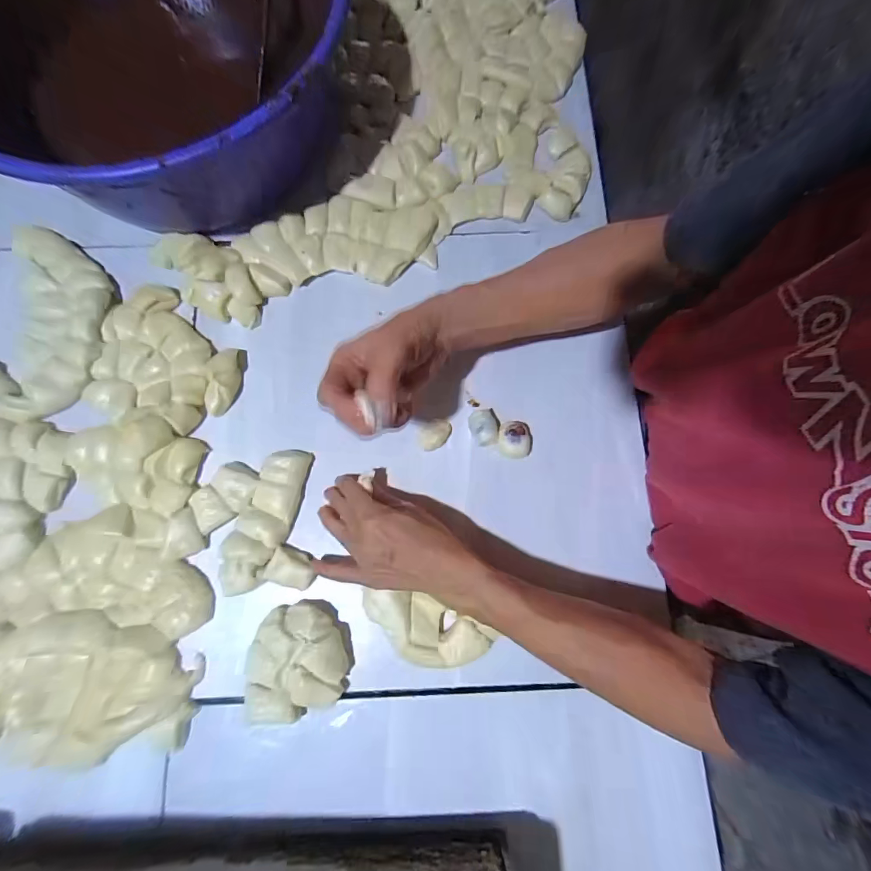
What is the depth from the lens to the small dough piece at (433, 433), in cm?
43.7
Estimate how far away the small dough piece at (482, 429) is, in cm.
43.2
